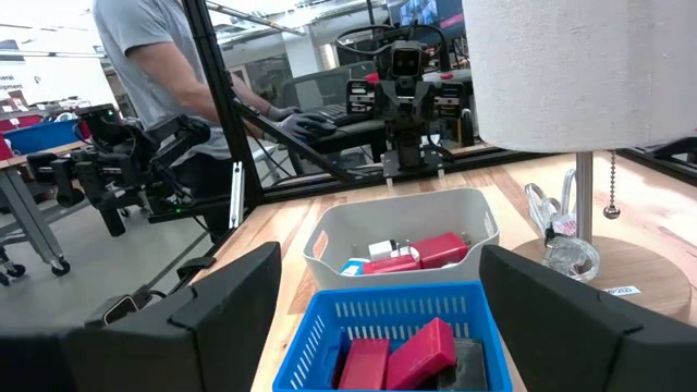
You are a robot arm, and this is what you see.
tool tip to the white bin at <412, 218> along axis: 32.0 cm
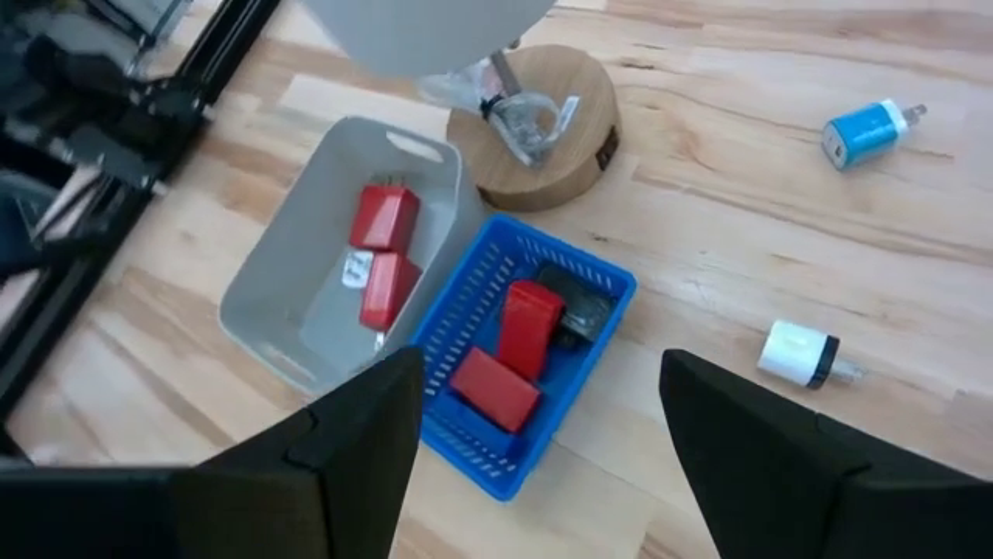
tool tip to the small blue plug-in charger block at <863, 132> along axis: 22.8 cm
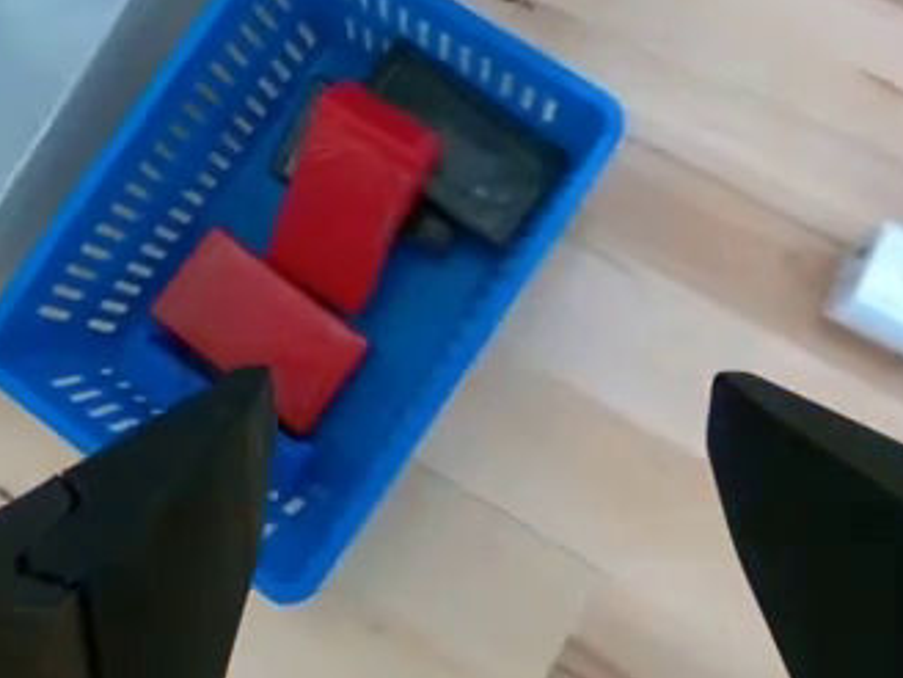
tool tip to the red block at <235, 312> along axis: 15.0 cm
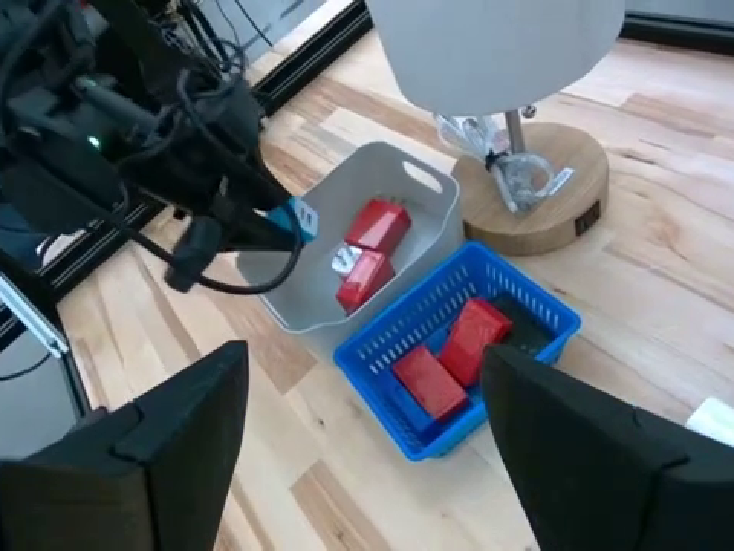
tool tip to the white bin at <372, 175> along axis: 43.4 cm
